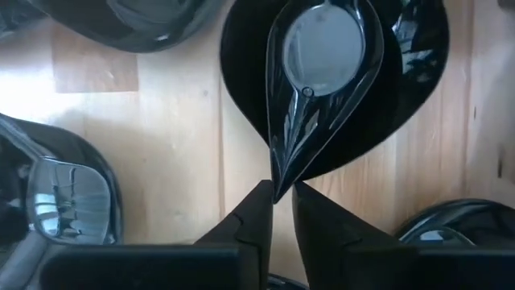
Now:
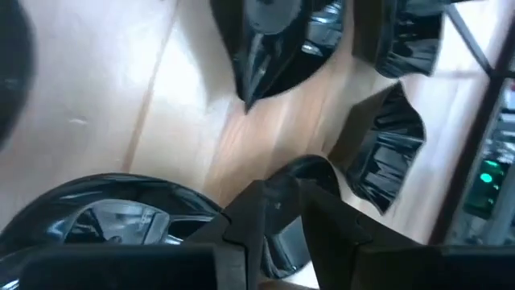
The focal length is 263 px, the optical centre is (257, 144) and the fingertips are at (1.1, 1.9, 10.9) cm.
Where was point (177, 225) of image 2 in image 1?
out of view
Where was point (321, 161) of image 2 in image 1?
[479, 207]
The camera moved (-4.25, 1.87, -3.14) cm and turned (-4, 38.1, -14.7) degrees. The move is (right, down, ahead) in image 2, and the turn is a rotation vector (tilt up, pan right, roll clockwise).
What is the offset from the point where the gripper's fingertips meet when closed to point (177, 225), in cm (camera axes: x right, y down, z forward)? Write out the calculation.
Match in image 1: out of view, so can't triangulate
Depth ≈ 13.4 cm
Right of the camera = (x − centre x) × depth ÷ focal length = (177 − 257) × 13.4 ÷ 263 = -4.1 cm
Down from the camera = (y − centre y) × depth ÷ focal length = (225 − 144) × 13.4 ÷ 263 = 4.1 cm
Offset = (right, down, depth) − fingertips = (-4.1, 4.1, 13.4) − (1.1, 1.9, 10.9) = (-5.2, 2.2, 2.5) cm
Between the fingers? no
